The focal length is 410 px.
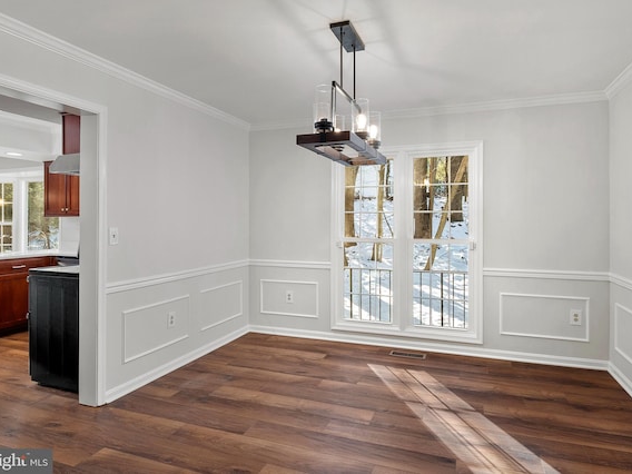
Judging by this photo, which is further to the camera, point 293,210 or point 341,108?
point 293,210

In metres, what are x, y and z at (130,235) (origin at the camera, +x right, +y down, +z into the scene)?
(-1.49, -0.01, 3.36)

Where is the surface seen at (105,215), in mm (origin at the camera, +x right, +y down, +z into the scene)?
(-1570, -162, 3108)

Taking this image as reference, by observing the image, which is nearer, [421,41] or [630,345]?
[421,41]

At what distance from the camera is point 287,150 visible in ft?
15.8

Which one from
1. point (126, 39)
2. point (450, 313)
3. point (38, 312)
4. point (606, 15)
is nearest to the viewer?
point (606, 15)

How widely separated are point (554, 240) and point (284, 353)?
2.88m

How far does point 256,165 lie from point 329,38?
8.29 ft

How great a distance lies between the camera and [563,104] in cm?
374

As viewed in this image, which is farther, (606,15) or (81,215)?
(81,215)

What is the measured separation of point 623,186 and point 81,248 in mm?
4337

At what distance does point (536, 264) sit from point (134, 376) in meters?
3.76

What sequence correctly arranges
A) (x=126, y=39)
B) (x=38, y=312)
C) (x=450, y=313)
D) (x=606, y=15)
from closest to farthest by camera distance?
(x=606, y=15)
(x=126, y=39)
(x=38, y=312)
(x=450, y=313)

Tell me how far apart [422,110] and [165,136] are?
8.30 feet

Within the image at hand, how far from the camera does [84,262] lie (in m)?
3.12

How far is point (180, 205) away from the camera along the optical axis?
3894 mm

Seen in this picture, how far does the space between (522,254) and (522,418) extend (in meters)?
1.69

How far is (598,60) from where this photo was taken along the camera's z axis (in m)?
2.94

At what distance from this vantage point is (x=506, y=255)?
3.98 metres

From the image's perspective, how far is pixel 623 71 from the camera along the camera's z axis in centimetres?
311

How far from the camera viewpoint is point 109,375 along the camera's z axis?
3.17 metres

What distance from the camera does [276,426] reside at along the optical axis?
2737 mm

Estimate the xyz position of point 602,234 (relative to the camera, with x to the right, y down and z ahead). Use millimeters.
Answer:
(2635, -26, 3653)
